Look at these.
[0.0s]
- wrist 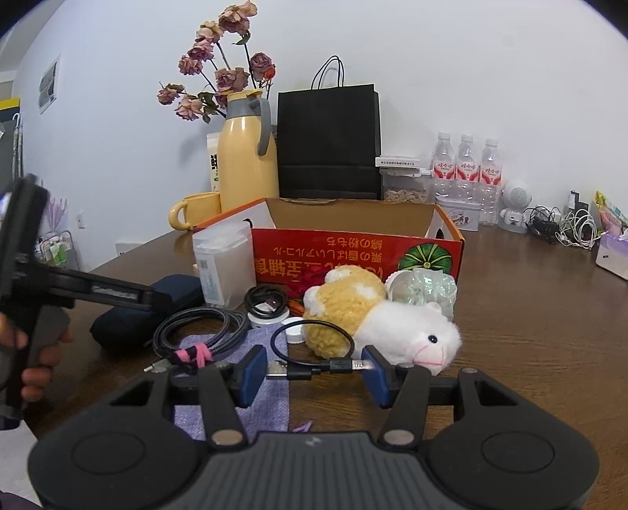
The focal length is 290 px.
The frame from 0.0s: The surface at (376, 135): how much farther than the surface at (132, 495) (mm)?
574 millimetres
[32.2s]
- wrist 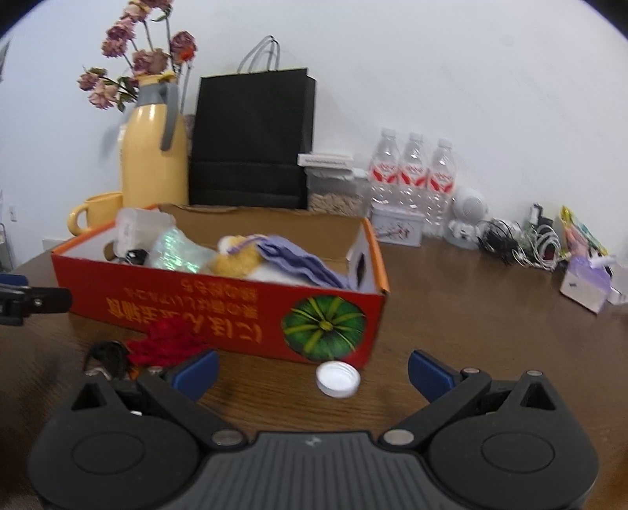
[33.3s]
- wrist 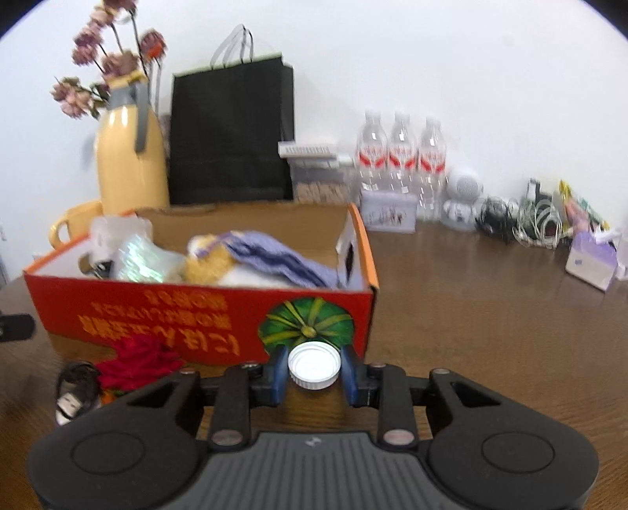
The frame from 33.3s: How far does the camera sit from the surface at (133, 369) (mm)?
149 millimetres
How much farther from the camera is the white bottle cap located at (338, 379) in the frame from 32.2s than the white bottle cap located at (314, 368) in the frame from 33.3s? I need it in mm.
75 millimetres
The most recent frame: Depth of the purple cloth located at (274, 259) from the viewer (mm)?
201 millimetres
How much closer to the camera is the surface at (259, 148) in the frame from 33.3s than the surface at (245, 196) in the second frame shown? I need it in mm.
78 millimetres
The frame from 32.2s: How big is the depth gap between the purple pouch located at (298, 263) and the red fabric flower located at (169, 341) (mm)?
47 millimetres
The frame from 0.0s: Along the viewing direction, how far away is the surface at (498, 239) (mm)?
537 millimetres
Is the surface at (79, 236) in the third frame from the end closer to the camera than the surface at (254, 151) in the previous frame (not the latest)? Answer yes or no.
no
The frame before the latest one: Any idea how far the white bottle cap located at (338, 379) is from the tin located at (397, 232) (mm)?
399 millimetres
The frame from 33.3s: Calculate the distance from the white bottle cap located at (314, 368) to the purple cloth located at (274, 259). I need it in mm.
97 millimetres
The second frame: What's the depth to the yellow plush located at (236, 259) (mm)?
237 millimetres
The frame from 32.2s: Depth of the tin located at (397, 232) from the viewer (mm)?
536 millimetres
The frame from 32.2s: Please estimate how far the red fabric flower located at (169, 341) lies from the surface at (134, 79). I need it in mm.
575 millimetres
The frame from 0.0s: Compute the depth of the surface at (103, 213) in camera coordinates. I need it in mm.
1156 millimetres
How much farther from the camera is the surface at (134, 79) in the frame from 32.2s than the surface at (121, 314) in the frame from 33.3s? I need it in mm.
220 millimetres
